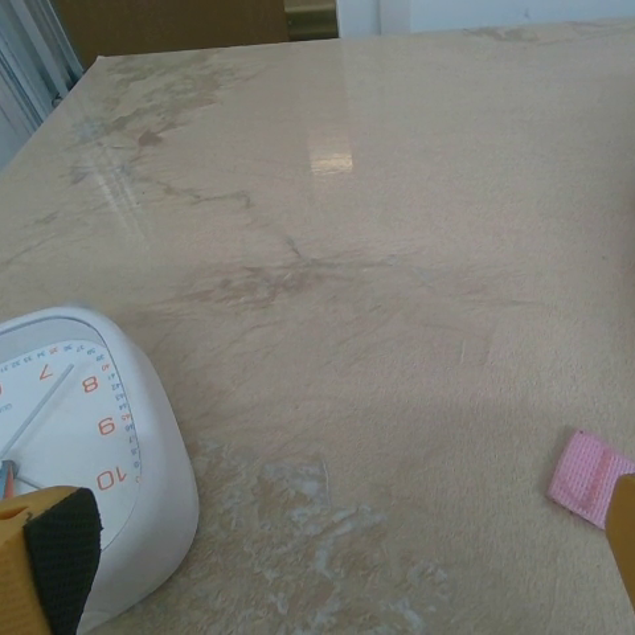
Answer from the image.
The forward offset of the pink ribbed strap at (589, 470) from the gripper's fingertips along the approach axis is 55 millimetres.
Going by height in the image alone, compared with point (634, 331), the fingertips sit lower.
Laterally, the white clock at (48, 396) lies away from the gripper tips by 88 millimetres left.
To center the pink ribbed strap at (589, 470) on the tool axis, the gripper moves 77 millimetres right and 43 millimetres down.
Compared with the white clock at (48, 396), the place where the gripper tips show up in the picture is lower.
